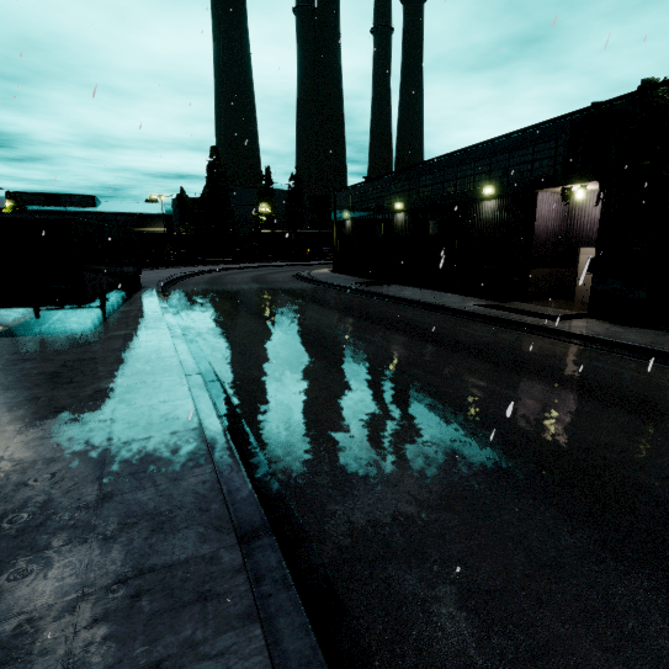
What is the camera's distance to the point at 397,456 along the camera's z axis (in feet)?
19.2

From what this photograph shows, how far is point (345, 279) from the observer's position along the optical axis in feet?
109

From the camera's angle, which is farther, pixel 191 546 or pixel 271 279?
pixel 271 279

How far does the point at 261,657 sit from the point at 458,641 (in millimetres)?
1541

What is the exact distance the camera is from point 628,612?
3257 millimetres

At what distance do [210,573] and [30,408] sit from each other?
5.72 meters

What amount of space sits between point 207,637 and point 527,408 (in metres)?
6.50

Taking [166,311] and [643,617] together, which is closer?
[643,617]

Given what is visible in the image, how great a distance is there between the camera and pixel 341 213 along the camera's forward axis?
37.6 m

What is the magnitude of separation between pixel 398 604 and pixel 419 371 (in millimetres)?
6637

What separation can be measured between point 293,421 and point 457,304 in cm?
1365

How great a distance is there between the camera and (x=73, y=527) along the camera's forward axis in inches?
166

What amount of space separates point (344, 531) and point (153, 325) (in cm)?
1223

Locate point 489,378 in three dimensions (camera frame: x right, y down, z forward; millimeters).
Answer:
(3684, 1050, 9106)

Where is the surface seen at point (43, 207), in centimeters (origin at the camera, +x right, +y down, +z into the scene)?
(-4254, -1867, 6068)

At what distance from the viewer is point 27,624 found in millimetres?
3173

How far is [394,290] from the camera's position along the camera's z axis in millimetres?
24907

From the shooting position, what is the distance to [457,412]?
7338 millimetres

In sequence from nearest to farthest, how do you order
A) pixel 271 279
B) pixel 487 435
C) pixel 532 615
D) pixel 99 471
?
pixel 532 615
pixel 99 471
pixel 487 435
pixel 271 279

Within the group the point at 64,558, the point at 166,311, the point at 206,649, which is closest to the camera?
the point at 206,649

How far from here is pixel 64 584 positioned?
11.5ft

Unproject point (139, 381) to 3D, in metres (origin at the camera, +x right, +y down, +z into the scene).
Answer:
(-4.08, 0.99, 8.60)
